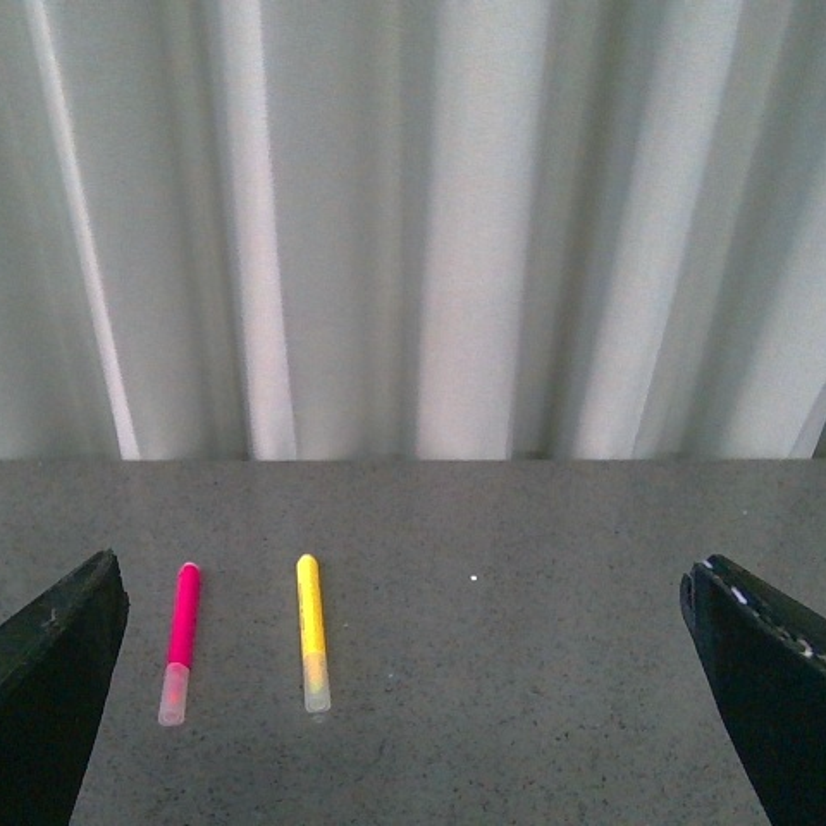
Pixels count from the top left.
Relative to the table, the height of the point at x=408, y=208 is 23.3 cm.
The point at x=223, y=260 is 18.8 cm above the table.
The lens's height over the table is 35.9 cm.
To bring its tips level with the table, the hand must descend 29.0 cm.
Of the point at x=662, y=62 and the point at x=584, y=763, the point at x=662, y=62 is higher.
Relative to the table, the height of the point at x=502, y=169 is 27.2 cm.
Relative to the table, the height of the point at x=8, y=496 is 0.0 cm.
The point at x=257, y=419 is 4.3 cm above the table.
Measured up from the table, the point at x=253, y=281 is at 18.3 cm.
